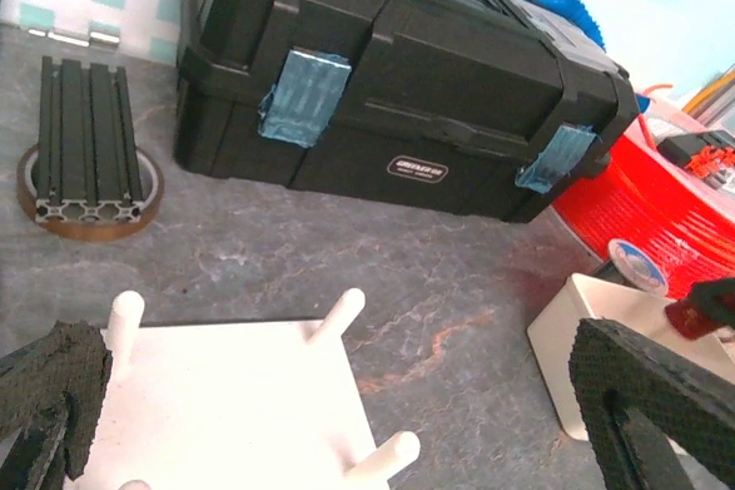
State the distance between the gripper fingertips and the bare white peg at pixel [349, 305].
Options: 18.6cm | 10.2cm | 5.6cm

18.6cm

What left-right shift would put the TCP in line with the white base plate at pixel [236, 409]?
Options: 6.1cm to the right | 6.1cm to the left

6.1cm to the left

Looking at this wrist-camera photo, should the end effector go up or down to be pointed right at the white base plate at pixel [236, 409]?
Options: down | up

down

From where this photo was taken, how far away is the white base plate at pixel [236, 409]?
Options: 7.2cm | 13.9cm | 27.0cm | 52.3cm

27.0cm

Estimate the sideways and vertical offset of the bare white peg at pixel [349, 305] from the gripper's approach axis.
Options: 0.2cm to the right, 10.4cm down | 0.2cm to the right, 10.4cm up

0.2cm to the right, 10.4cm down

